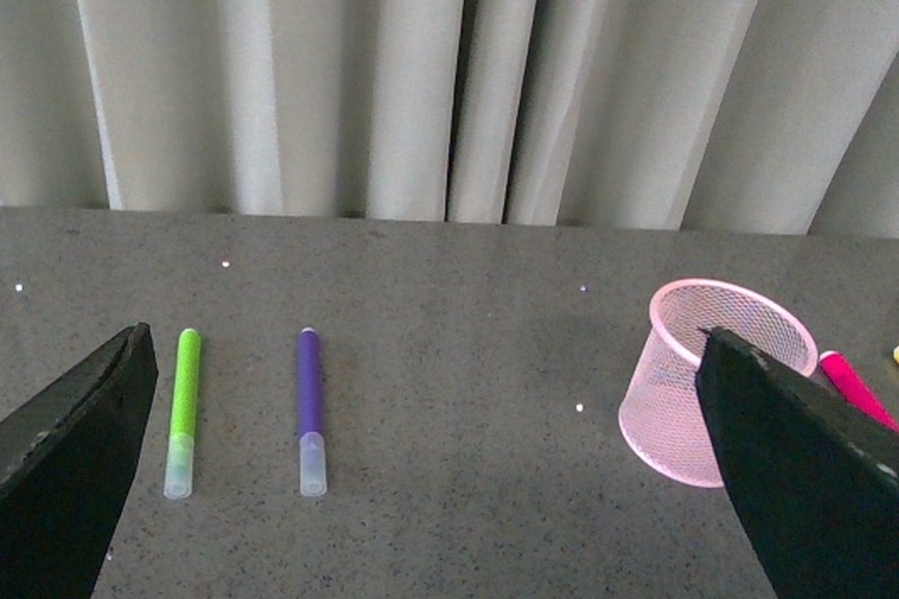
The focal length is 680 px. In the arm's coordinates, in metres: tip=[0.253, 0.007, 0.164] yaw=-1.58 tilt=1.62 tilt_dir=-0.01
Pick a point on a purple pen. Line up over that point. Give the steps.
Purple pen: at (307, 410)
Going straight down, the gripper lands: below the picture
Error right in the picture ≈ -0.035 m
Error up in the picture ≈ 0.252 m
Picture right, in the arm's axes = (cos(yaw), sin(yaw)) = (cos(-1.58), sin(-1.58)) = (-0.009, -1.000)
Picture up, in the arm's axes = (-sin(yaw), cos(yaw)) = (1.000, -0.009)
Move = error right · picture right + error up · picture up = -0.035 · (-0.009, -1.000) + 0.252 · (1.000, -0.009) = (0.252, 0.033) m
New position = tip + move = (0.253, 0.007) + (0.252, 0.033) = (0.505, 0.040) m
Distance to move = √(0.252² + 0.033²) = 0.254 m
Already lined up (within 0.02 m)? 0.254 ≥ 0.02, so no
